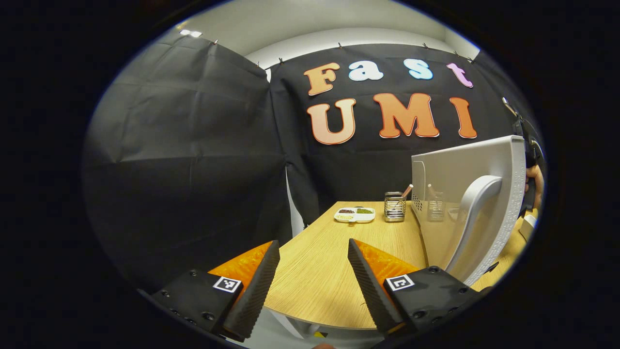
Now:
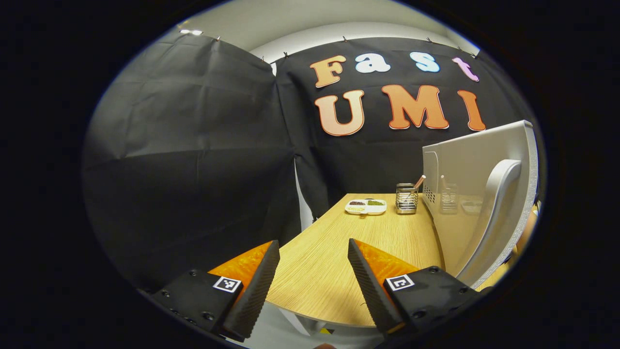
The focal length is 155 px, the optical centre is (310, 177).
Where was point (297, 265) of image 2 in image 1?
[286, 270]
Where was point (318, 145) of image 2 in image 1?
[310, 153]
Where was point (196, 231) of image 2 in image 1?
[189, 237]
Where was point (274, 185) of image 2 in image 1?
[265, 192]
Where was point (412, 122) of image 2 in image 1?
[402, 130]
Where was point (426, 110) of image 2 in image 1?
[416, 119]
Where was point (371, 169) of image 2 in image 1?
[361, 177]
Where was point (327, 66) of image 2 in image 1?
[321, 73]
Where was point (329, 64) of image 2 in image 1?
[323, 71]
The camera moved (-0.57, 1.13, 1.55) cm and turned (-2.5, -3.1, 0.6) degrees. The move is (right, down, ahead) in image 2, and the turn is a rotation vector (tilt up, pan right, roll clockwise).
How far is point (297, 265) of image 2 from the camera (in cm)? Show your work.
Match in image 1: (286, 270)
Lens distortion: too large to triangulate
Depth by eye ≈ 26.5 cm
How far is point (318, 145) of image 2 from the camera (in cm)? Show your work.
Match in image 1: (310, 153)
Lens distortion: small
With the camera's turn undone = (310, 153) rotated by (2.5, 3.1, -0.6) degrees = (318, 146)
Disparity in y = 146 − 145 = 1 px, too small to triangulate
Depth by eye ≈ 101.7 cm
